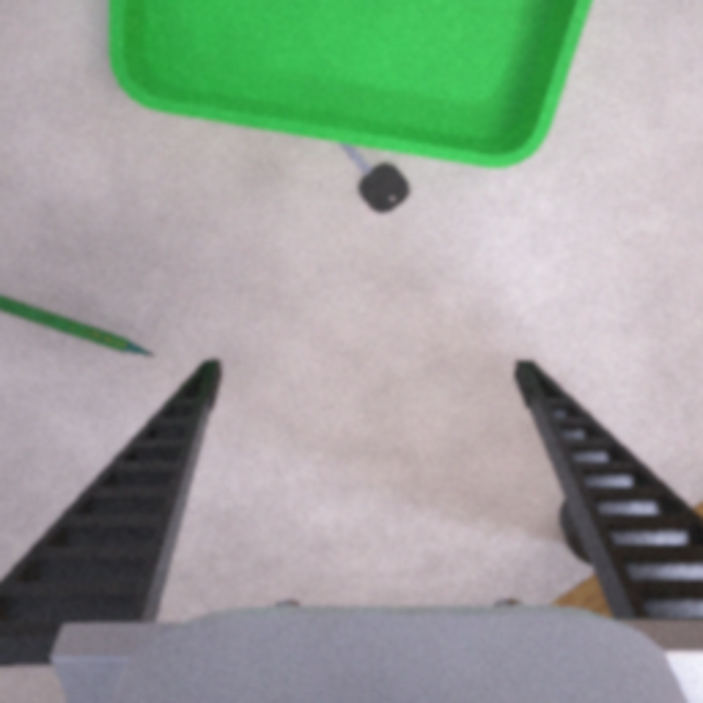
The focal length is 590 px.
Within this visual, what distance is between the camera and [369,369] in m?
0.419

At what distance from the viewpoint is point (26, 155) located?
1.051 ft

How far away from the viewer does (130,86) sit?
0.266 m

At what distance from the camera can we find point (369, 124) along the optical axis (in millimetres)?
297

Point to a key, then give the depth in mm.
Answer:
(380,182), 330 mm

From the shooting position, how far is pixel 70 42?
281 millimetres

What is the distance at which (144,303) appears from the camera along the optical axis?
384mm

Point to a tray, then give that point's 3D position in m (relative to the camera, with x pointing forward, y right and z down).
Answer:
(308, 17), at (0.273, -0.024, -0.177)

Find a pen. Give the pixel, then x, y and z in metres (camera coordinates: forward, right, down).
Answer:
(42, 317), at (0.380, -0.202, -0.031)
